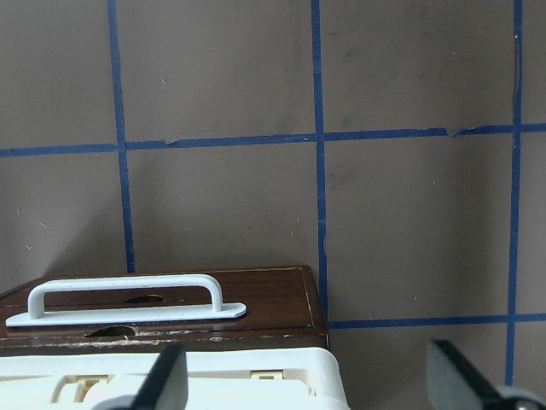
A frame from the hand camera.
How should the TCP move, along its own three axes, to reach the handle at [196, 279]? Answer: Left by 3.1 inches / down by 0.9 inches / forward by 6.8 inches
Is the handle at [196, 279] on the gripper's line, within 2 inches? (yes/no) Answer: No
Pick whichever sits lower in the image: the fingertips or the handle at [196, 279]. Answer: The fingertips
